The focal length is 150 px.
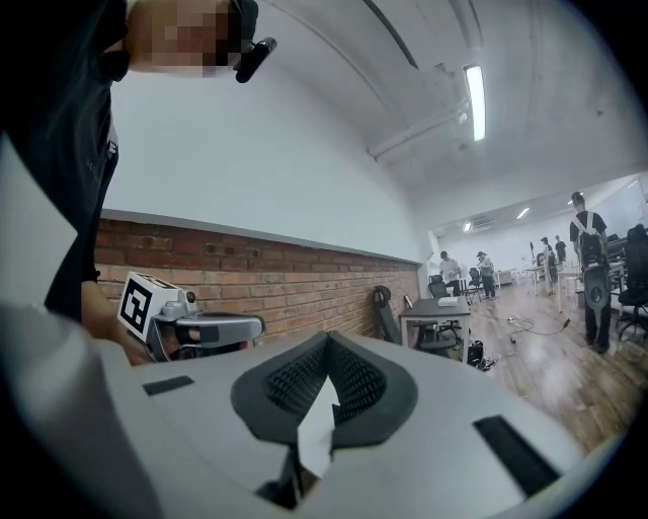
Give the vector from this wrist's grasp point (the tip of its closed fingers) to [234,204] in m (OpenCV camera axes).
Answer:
(-0.330, -0.250, 0.394)

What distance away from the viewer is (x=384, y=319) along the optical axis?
3.382ft

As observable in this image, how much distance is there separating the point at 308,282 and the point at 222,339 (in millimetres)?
699

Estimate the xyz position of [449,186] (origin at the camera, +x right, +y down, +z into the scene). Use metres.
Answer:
(2.421, -1.410, 2.381)

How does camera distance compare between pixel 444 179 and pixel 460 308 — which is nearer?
pixel 460 308

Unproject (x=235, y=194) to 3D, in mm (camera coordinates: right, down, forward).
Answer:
(-341, -240, 507)

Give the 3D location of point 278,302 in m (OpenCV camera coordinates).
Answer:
(-0.224, 0.215, 0.703)

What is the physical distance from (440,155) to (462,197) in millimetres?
885

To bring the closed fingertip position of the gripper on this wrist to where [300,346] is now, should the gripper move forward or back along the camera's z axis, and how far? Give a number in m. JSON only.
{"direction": "back", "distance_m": 0.018}

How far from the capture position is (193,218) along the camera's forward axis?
393 mm

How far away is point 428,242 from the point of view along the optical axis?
2.678 meters

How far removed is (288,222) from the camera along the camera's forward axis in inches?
26.09

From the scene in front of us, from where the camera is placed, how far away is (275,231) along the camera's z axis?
0.609 m

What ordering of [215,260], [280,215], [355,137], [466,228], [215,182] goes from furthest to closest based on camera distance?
[466,228]
[355,137]
[280,215]
[215,260]
[215,182]

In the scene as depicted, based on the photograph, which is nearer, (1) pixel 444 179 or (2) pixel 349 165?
(2) pixel 349 165

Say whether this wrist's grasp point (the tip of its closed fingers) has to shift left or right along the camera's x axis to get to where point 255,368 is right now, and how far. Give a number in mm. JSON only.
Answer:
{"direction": "left", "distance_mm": 24}

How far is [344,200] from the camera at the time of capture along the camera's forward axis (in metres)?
1.045

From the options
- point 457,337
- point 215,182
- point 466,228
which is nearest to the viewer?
point 215,182

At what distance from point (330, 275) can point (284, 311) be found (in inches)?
15.59

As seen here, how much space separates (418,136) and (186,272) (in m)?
2.402

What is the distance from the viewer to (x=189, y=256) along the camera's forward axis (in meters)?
0.463

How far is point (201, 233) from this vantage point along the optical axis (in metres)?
0.507

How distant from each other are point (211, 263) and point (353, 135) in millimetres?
1950

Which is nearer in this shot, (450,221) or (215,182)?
(215,182)

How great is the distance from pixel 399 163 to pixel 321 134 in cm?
190.2

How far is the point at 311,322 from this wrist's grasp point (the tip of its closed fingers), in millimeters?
774

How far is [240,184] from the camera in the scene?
1.730 ft
